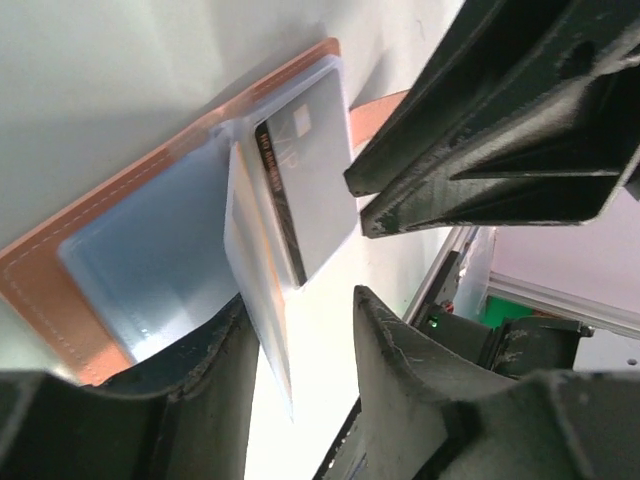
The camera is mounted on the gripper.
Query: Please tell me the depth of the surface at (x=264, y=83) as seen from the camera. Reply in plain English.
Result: Its depth is about 0.162 m.
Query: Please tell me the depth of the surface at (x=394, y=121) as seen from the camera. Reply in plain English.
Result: Its depth is about 0.150 m.
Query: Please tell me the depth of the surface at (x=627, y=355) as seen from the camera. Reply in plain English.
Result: Its depth is about 0.343 m.
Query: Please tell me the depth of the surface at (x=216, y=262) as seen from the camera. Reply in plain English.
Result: Its depth is about 0.154 m.
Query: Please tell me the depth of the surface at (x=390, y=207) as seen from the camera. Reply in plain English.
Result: Its depth is about 0.147 m.
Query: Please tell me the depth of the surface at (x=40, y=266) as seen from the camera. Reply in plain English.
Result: Its depth is about 0.107 m.
